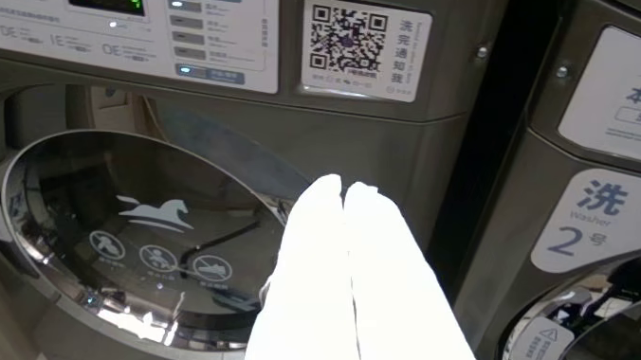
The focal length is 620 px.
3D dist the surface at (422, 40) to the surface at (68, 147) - 42.1 cm
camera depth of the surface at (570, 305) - 69.4 cm
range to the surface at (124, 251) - 82.5 cm
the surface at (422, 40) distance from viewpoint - 51.0 cm
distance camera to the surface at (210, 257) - 79.4 cm
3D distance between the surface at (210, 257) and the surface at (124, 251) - 12.5 cm
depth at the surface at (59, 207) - 79.1 cm
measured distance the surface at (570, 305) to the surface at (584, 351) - 9.9 cm
